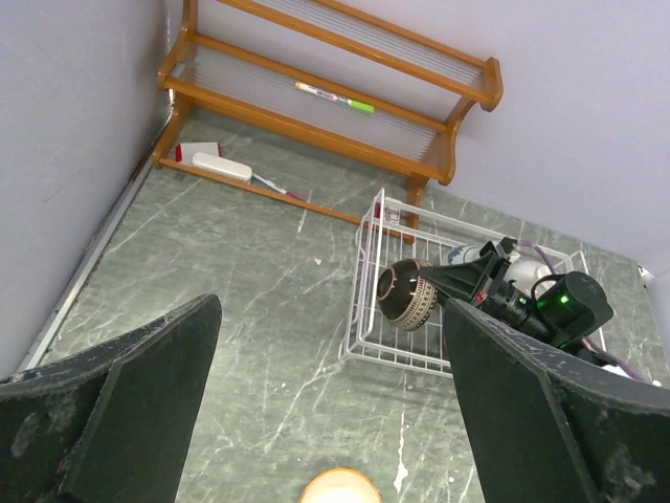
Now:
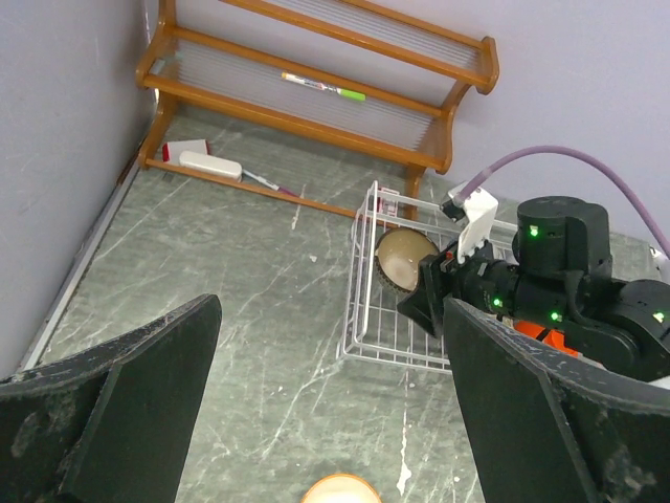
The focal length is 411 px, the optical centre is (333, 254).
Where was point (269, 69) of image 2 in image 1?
[283, 78]
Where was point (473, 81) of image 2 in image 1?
[478, 98]
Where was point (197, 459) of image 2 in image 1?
[201, 450]
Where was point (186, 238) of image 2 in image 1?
[196, 236]
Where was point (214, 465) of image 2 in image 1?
[217, 457]
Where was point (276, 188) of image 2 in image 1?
[284, 192]
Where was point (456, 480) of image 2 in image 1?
[451, 480]
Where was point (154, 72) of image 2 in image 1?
[174, 75]
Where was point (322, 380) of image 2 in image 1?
[324, 379]
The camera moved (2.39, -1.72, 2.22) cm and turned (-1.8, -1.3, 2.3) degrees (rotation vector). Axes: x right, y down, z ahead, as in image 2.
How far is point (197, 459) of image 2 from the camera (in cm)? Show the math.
In image 1: (201, 450)
Lens distortion: small
Corrected for the turn = (201, 450) rotated by (1.8, 1.3, -2.3) degrees = (221, 438)
Shift in x = 221 - 197 = 24 px
Pixels from centre = 221 - 333 = -112 px
Depth = (focal length × move right - pixels from centre × move ahead) / shift = (411 × 2.39 - (-112) × 2.22) / 24 = (982.29 - (-248.64)) / 24 = 1230.93 / 24 = 51.3 cm
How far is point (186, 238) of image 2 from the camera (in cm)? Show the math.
In image 1: (196, 236)
Lens distortion: small
Corrected for the turn = (196, 236) rotated by (1.8, 1.3, -2.3) degrees = (205, 229)
Shift in x = 205 - 186 = 19 px
Pixels from centre = 205 - 333 = -128 px
Depth = (focal length × move right - pixels from centre × move ahead) / shift = (411 × 2.39 - (-128) × 2.22) / 19 = (982.29 - (-284.16)) / 19 = 1266.45 / 19 = 66.7 cm
